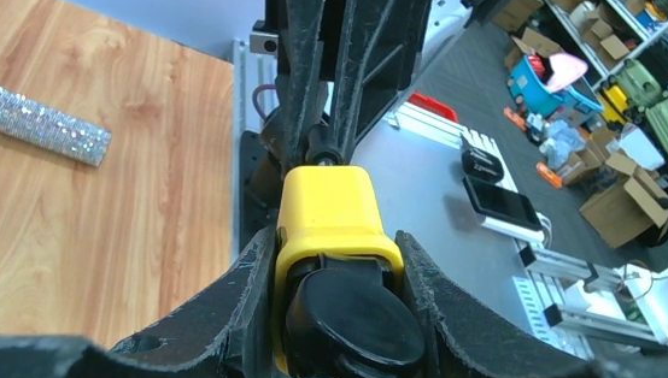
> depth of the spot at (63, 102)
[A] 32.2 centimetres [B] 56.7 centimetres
B
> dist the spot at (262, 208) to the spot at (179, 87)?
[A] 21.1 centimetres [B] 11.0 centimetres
A
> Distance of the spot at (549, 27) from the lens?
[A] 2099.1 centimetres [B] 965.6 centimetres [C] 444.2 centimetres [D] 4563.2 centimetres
C
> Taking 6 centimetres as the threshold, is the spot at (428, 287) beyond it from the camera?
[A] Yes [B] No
A
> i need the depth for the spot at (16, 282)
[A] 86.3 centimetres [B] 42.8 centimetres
B
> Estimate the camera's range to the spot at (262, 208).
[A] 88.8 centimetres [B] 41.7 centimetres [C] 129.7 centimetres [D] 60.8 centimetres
D
